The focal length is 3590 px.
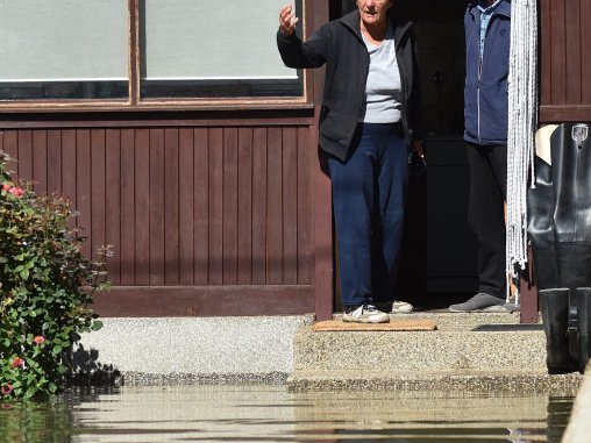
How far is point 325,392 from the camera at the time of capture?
674 inches

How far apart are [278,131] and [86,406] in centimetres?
339

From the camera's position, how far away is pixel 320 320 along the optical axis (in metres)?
19.3

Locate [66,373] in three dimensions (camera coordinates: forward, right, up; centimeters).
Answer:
(1878, -119, -80)

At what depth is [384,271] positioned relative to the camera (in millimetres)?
19016

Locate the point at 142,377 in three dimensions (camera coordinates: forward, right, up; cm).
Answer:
(1879, -80, -82)

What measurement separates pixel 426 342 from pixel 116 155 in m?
2.80

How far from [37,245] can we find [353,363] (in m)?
1.68

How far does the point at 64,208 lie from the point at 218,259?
1463 mm

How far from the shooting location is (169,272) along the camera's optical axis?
773 inches

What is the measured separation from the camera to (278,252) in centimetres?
1955

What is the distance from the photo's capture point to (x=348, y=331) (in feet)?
58.4

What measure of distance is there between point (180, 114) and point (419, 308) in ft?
6.63

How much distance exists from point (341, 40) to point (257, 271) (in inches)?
68.7

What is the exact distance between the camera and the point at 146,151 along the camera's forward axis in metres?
19.6

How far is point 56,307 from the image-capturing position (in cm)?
1806

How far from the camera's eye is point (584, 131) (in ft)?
59.8

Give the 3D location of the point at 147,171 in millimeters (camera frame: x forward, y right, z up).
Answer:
(19599, -809, 273)
